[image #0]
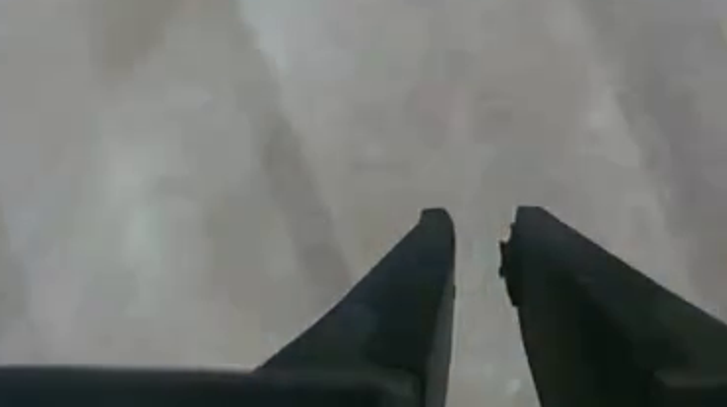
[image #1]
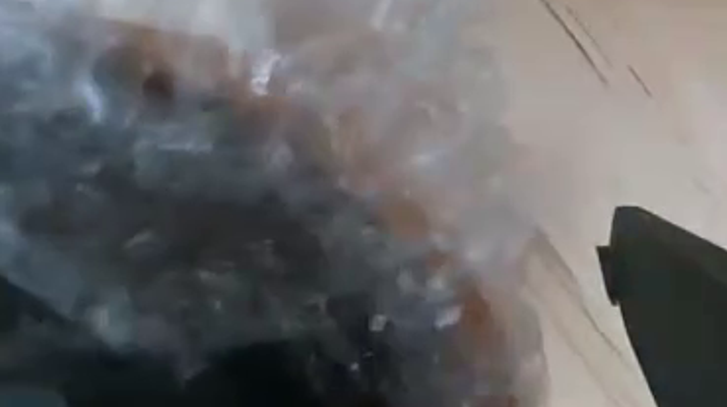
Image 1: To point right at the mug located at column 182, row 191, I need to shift 5.6 cm left and 0.0 cm up.
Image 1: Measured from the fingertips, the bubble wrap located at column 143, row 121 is 6.7 cm away.
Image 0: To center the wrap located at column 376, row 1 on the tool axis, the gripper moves 2.2 cm left and 2.6 cm up.
